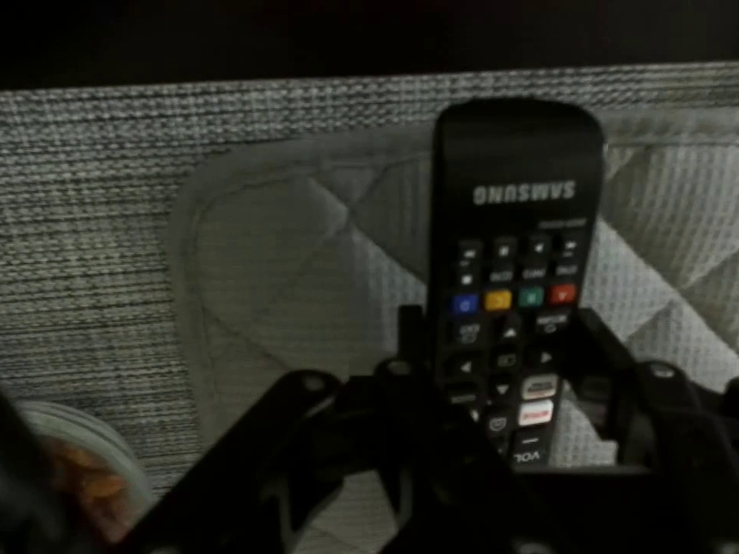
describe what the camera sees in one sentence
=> A black Samsung remote lies upside down on a grey quilted mat over a woven surface, with the dark gripper reaching around it and part of a round container at the lower left.
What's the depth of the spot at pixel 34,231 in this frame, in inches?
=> approx. 7 inches
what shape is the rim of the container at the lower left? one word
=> round
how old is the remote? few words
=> can't tell from the photo
